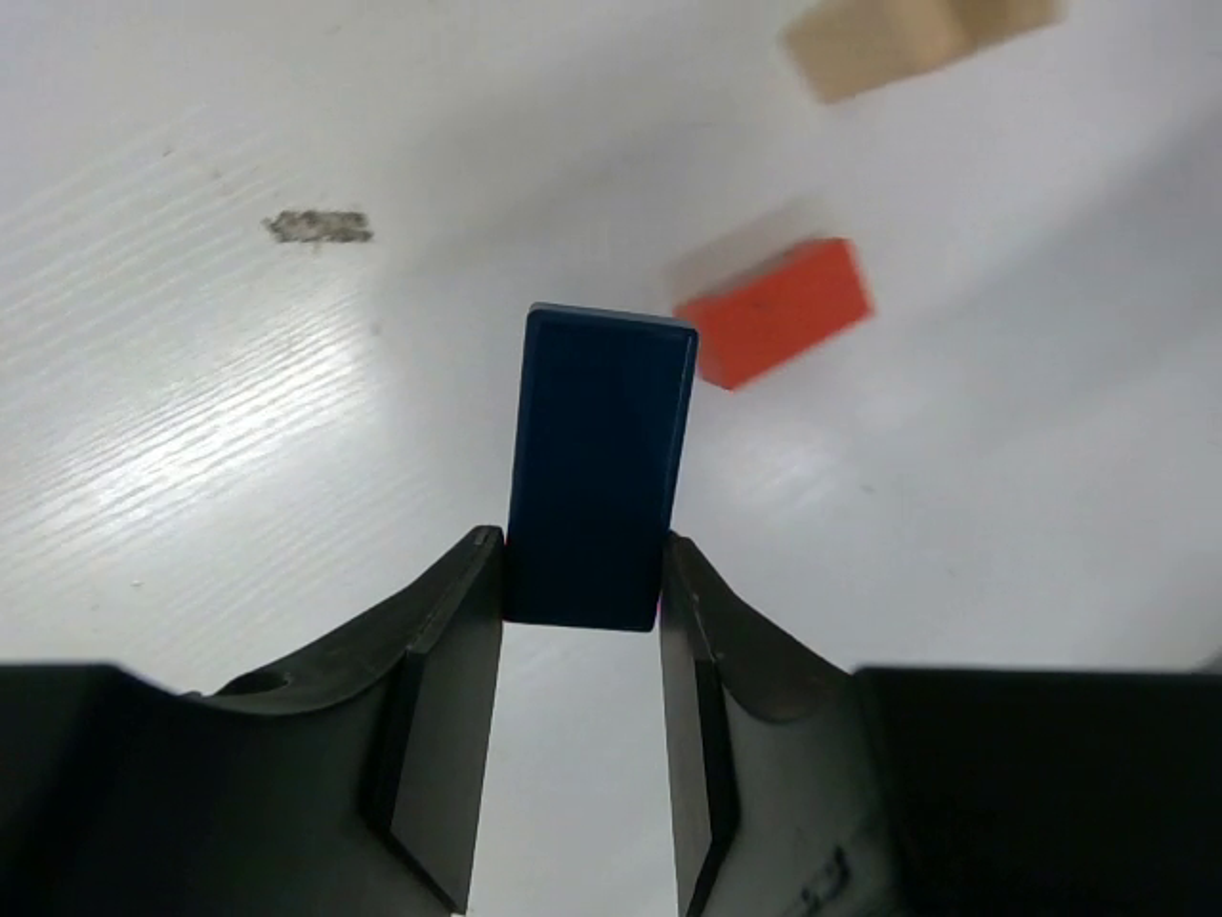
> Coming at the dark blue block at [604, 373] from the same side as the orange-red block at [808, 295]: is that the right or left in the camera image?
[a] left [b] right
[b] right
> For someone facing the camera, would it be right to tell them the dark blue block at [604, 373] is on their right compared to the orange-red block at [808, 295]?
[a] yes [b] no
[a] yes
